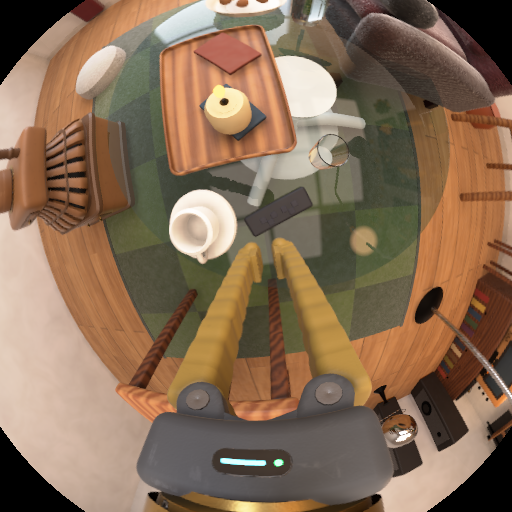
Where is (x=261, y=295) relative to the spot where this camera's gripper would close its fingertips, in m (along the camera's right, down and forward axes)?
(0.019, 0.237, 0.868)

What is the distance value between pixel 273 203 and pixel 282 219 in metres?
0.047

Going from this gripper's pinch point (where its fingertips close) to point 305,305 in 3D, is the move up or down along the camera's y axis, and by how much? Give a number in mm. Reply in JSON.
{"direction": "down", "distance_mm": 28}

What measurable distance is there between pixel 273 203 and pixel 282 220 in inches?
1.95

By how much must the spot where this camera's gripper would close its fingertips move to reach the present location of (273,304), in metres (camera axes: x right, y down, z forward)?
(0.065, 0.217, 0.581)

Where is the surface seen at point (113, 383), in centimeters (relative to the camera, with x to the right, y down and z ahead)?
(-207.2, 185.4, 166.3)

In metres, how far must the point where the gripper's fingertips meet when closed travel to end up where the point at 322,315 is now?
0.148

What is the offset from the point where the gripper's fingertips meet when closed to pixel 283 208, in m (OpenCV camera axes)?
(0.055, -0.121, 0.219)

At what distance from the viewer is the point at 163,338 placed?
68.0cm

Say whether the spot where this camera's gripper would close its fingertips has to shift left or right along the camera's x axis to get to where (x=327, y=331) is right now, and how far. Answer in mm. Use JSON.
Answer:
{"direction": "right", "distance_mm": 19}

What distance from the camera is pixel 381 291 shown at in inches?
42.11

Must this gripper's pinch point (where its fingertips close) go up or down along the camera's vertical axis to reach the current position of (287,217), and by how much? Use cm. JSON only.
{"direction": "up", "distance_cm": 10.0}

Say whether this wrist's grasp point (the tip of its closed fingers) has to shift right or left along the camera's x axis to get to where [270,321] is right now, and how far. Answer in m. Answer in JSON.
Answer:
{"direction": "right", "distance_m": 0.044}

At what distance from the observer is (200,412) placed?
0.147 feet

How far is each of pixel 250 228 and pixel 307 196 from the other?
0.556 feet

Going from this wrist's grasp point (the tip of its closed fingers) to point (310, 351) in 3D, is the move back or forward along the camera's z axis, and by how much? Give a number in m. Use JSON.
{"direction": "back", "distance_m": 0.157}

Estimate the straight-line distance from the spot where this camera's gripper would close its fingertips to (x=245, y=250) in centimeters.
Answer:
3.1

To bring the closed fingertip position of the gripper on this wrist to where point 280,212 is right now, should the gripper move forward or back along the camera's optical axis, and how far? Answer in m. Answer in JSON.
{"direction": "forward", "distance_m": 0.226}

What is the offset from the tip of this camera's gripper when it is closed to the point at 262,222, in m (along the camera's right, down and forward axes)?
(0.002, -0.087, 0.233)

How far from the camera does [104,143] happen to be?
603 mm
